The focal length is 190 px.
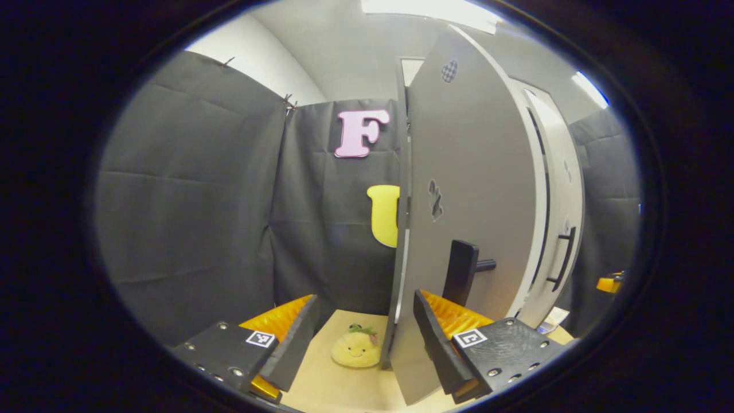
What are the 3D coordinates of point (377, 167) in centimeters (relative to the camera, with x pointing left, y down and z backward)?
(-4.8, -23.6, -90.6)

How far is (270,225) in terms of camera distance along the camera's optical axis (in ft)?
2.937

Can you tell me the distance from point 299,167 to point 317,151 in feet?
0.463

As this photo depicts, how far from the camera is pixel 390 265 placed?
849mm

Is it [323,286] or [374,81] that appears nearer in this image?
[323,286]

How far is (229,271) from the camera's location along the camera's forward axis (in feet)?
1.909

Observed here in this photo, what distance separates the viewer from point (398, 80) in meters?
0.345

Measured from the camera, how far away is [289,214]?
901 millimetres

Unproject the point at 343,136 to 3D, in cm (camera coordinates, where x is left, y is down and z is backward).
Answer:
(13.3, -45.6, -94.6)

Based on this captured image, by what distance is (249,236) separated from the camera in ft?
2.422

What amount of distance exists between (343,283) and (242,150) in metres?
0.924

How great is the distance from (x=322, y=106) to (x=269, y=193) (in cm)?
70.2

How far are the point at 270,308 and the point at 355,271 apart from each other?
21.67 inches

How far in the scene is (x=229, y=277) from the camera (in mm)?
571

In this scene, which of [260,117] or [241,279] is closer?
[241,279]

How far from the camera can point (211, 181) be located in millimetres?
536

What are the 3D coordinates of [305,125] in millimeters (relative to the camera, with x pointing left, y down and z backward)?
(384, -581, -980)

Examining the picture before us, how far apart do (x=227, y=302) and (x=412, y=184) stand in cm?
88.2

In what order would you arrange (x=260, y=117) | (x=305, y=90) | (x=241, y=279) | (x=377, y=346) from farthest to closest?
(x=305, y=90) > (x=260, y=117) > (x=241, y=279) > (x=377, y=346)

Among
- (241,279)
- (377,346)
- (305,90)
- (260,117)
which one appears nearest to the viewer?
(377,346)

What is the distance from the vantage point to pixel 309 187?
922mm

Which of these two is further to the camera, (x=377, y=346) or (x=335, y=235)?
(x=335, y=235)

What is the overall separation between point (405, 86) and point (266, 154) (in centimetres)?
84.2
